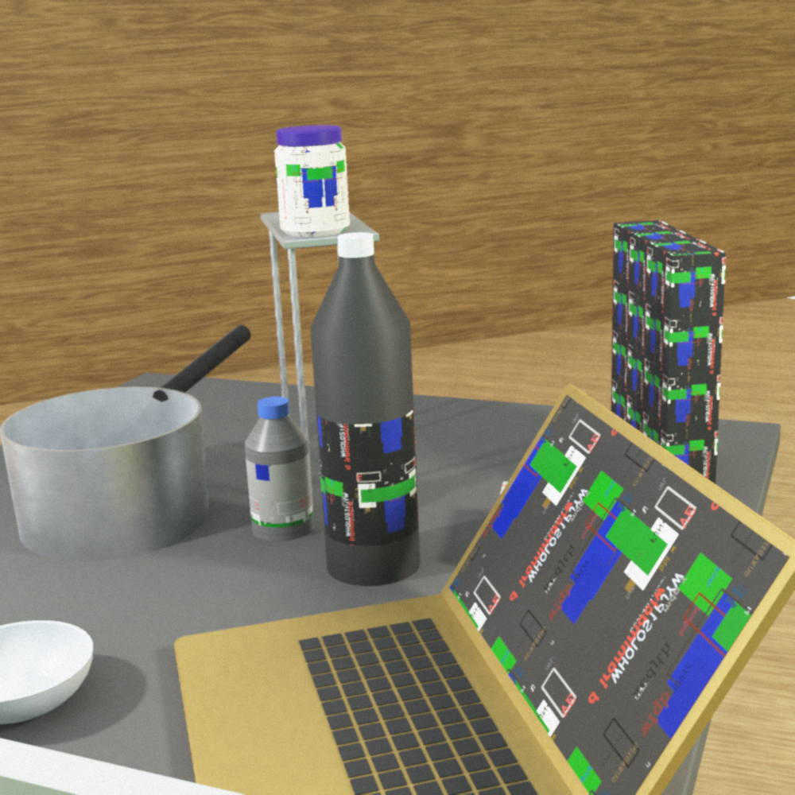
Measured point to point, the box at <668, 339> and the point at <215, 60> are 331.1 cm apart.
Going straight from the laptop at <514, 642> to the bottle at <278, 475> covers 34.5 cm.
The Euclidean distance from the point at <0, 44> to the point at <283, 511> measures 322.4 cm.
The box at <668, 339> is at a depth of 110.0 cm.
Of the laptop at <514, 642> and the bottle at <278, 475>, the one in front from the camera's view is the laptop.
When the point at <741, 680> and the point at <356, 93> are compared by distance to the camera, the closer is the point at <741, 680>.
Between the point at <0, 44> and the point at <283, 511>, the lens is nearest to the point at <283, 511>.
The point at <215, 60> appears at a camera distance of 407.8 cm.
